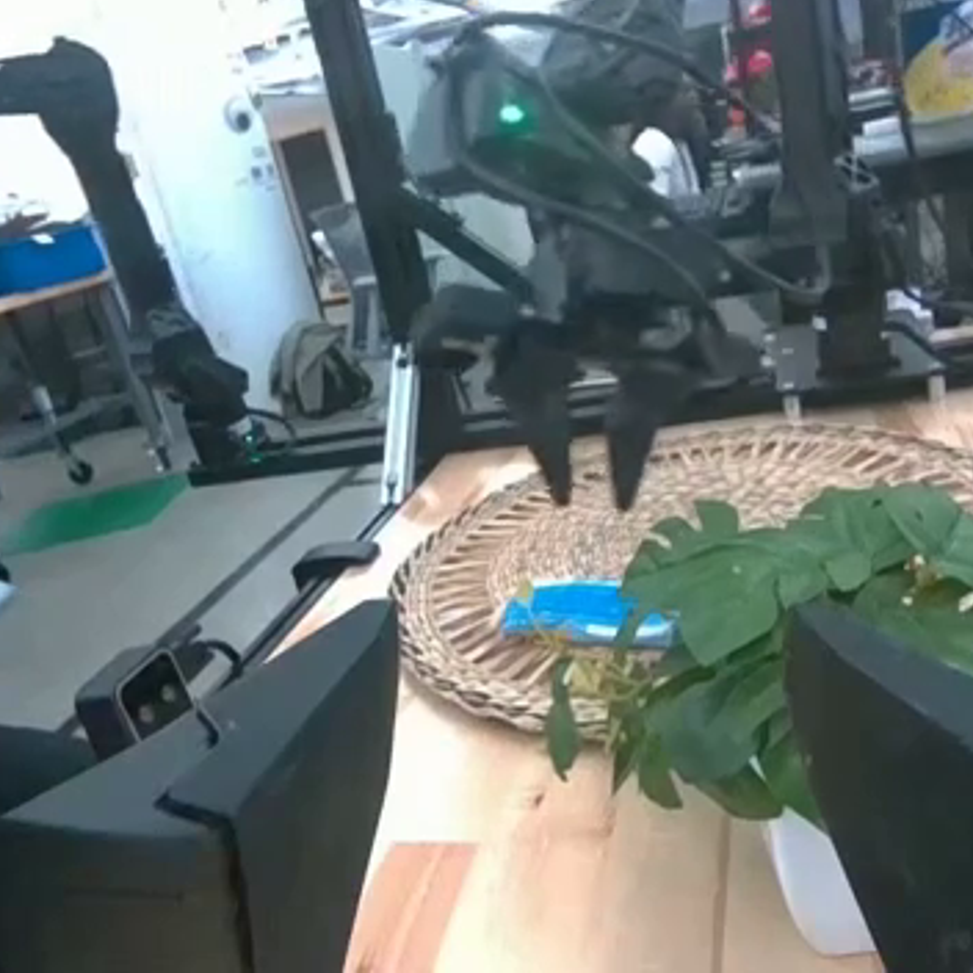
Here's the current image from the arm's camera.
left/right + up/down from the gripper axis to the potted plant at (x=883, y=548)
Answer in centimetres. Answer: Shift 8.7 centimetres to the right and 4.4 centimetres down.
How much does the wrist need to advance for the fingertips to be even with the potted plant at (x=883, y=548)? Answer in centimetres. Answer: Something like 12.0 centimetres.
